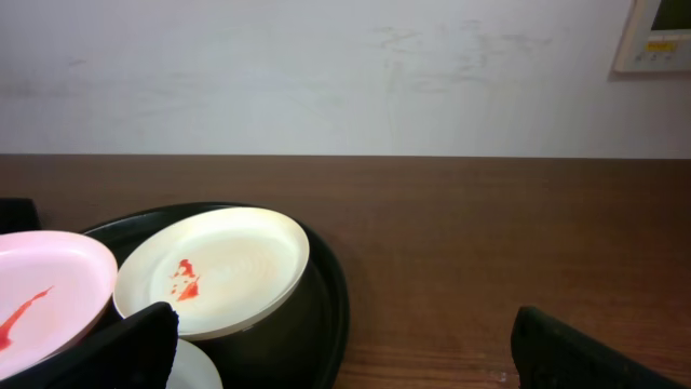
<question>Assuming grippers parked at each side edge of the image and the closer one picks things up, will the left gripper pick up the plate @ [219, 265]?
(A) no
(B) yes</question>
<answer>(B) yes</answer>
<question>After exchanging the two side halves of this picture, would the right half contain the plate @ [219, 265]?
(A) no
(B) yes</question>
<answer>(B) yes</answer>
